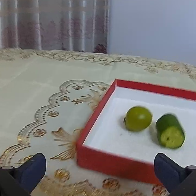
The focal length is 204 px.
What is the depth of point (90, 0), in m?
1.14
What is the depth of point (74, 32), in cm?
115.6
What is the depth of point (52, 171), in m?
0.21
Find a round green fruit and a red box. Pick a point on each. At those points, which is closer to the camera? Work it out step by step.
Round green fruit: pixel (139, 118), depth ~ 26.1 cm
Red box: pixel (183, 93), depth ~ 33.1 cm
Comparison: 26.1 < 33.1
Answer: round green fruit
